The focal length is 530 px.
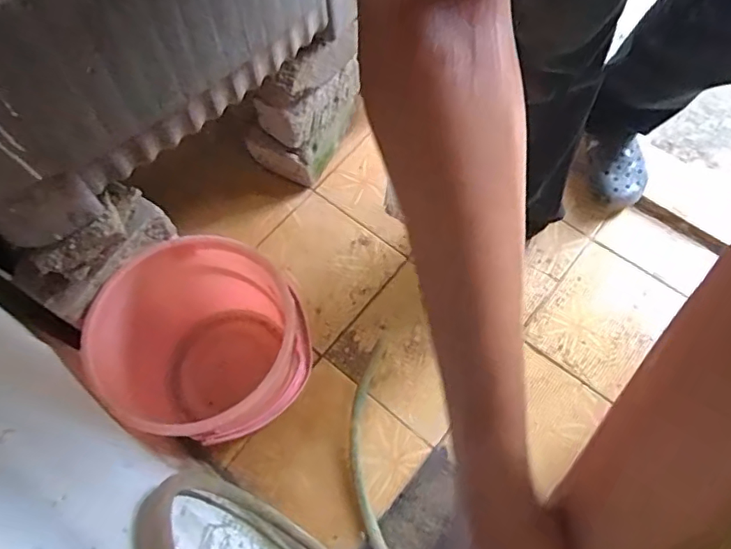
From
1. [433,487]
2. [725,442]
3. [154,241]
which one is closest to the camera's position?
[725,442]

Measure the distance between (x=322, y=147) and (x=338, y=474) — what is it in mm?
601

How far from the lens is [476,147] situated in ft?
0.939

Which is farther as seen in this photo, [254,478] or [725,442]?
[254,478]

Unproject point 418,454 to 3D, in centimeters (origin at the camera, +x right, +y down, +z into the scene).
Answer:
(8.7, 29.5, 87.0)

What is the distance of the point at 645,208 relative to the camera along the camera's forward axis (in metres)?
1.009

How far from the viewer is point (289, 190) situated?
109.4 centimetres

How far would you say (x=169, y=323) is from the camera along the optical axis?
87.7 cm

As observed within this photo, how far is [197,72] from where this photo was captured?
626mm

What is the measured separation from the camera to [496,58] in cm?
28.2

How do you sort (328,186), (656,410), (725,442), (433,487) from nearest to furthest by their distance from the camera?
(725,442), (656,410), (433,487), (328,186)

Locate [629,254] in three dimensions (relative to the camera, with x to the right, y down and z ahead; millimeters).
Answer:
(502, -38, 1002)

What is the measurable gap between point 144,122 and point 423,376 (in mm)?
585

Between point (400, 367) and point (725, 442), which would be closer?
point (725, 442)

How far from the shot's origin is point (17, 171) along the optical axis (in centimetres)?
57.6

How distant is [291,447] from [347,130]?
634mm

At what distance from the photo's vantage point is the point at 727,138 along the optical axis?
1.188 meters

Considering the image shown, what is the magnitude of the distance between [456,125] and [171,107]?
0.469 meters

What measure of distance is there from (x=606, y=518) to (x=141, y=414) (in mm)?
711

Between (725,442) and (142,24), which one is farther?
(142,24)

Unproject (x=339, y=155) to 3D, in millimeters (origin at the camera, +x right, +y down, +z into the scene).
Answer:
(-54, -247, 1105)

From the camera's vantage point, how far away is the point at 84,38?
0.514 meters

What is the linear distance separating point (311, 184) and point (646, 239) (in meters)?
0.659
